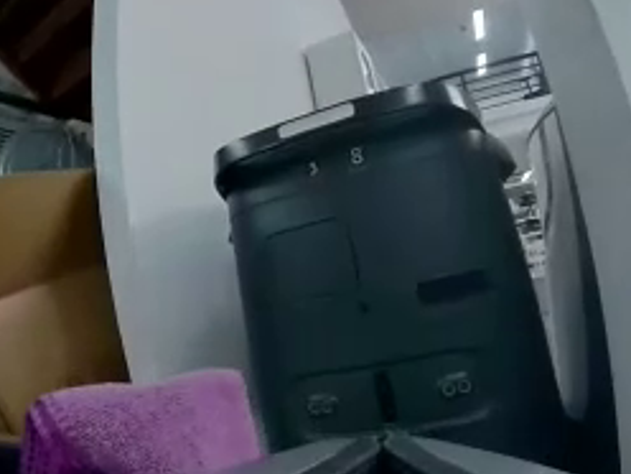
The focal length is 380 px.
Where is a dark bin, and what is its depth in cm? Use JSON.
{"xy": [390, 307], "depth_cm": 60.7}
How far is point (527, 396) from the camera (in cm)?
59.0
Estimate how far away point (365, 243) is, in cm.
61.5
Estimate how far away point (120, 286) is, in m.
0.676
